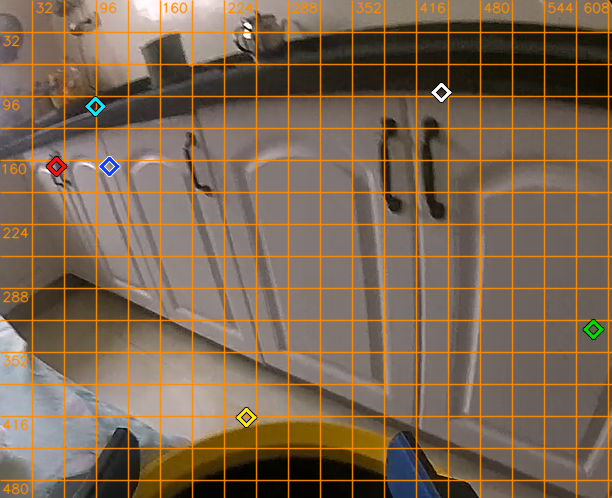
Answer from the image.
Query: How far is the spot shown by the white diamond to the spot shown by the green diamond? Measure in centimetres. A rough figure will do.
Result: ~34 cm
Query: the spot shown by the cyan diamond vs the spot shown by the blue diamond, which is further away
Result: the spot shown by the cyan diamond
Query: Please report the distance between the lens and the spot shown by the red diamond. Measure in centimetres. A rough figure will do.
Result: ~125 cm
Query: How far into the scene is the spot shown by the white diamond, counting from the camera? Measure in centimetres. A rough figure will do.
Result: ~46 cm
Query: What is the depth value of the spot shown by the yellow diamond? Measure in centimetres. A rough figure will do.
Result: ~98 cm
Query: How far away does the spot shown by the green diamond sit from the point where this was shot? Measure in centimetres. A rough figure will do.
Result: ~45 cm
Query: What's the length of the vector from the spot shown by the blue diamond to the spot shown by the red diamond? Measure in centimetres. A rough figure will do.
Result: ~39 cm
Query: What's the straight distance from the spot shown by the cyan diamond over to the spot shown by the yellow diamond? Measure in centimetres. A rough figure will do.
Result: ~101 cm
